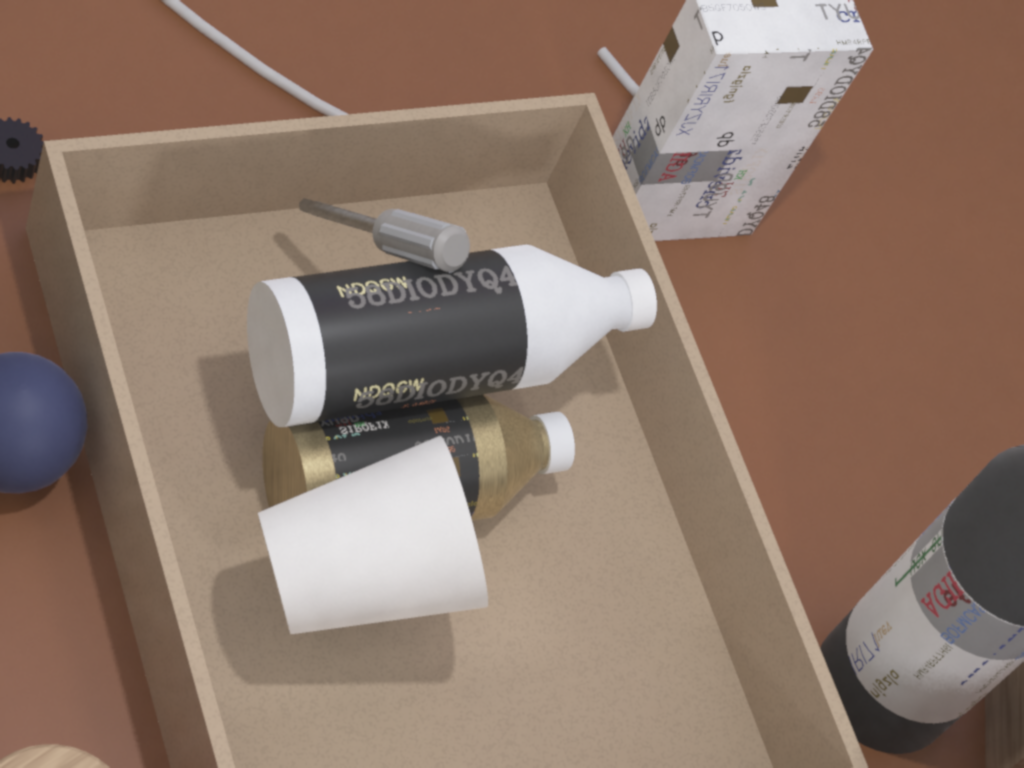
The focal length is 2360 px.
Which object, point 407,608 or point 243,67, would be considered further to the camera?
point 243,67

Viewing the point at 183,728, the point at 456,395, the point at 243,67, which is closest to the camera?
the point at 183,728

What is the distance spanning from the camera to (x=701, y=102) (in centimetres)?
121.2

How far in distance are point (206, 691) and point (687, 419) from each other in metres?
0.31

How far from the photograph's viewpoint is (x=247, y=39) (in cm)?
131.6

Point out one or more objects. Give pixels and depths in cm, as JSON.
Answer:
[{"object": "bottle", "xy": [430, 331], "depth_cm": 110.3}, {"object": "screwdriver", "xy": [403, 234], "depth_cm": 112.4}]

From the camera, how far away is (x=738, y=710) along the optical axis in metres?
1.18

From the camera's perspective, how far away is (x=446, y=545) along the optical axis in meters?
1.05

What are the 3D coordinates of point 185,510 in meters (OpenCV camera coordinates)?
(-0.159, 0.062, 1.148)

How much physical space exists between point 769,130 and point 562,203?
0.412ft

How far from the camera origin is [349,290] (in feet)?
3.60

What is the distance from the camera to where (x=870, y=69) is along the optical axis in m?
1.45

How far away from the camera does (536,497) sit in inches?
47.68

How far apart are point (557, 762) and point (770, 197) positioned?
36.0cm

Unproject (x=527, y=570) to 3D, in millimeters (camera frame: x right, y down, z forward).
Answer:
(8, 94, 1187)

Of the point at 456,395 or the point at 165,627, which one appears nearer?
the point at 165,627

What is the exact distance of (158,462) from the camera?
1158 millimetres

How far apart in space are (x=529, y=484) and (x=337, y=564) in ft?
0.61
